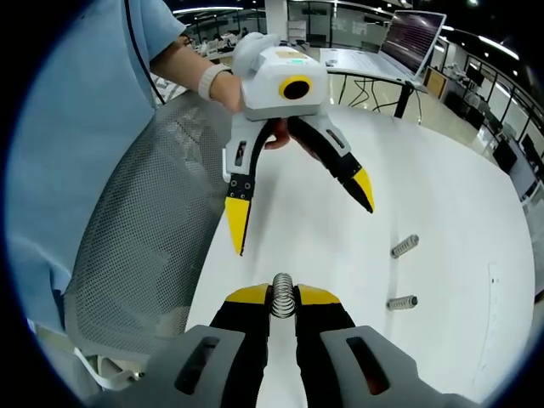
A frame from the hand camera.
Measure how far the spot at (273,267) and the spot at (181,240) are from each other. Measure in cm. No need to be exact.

14 centimetres

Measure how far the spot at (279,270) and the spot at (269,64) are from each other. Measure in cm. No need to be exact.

22 centimetres

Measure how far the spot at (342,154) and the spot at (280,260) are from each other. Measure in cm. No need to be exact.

15 centimetres

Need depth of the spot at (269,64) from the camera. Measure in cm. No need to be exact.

10 centimetres

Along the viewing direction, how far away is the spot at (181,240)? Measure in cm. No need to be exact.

24 centimetres

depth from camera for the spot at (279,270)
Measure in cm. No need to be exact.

23 centimetres

